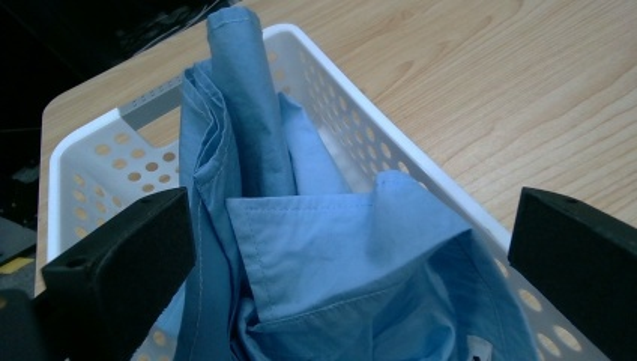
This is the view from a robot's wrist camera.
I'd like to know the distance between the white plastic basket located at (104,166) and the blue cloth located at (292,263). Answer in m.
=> Approximately 0.163m
